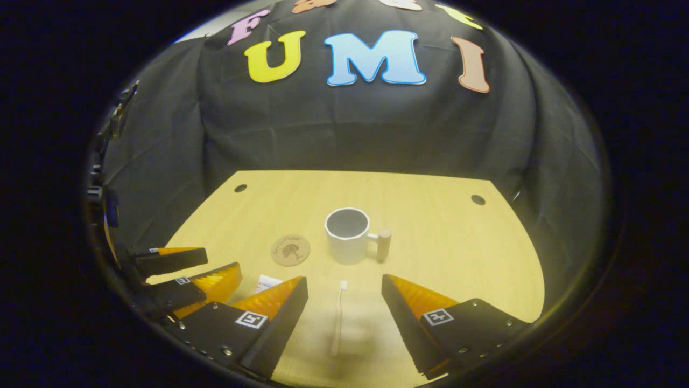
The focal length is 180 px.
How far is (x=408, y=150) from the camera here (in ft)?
1.933

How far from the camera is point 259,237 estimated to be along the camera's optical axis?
35.2cm

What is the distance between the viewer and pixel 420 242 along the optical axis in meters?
0.317

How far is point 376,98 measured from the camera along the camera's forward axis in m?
0.480

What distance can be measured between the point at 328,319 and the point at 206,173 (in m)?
1.138

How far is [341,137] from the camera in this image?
623mm

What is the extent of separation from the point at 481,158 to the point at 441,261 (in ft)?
1.870

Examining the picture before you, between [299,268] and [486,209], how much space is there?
52.9 centimetres

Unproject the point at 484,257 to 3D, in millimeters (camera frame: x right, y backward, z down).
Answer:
(300, -267, 110)

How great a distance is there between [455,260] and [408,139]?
0.488 metres

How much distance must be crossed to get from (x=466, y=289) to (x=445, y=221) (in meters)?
0.195

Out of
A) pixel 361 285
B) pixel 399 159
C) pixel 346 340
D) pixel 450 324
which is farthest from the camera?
pixel 399 159

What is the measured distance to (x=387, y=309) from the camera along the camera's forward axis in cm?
22.0

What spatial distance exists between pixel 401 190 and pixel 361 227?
259mm

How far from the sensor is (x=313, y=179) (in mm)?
557

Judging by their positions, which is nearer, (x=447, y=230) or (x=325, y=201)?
(x=447, y=230)

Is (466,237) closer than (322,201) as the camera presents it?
Yes

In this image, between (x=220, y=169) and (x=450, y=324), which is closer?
(x=450, y=324)

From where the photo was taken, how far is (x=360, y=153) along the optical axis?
648 mm

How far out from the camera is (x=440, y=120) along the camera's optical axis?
47.2 cm

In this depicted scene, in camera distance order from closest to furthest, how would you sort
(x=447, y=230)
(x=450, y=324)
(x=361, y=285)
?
(x=450, y=324), (x=361, y=285), (x=447, y=230)

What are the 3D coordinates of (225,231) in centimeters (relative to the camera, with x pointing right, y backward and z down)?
(-28.2, -36.8, 5.7)

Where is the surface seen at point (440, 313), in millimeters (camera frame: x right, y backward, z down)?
(53, -67, 62)
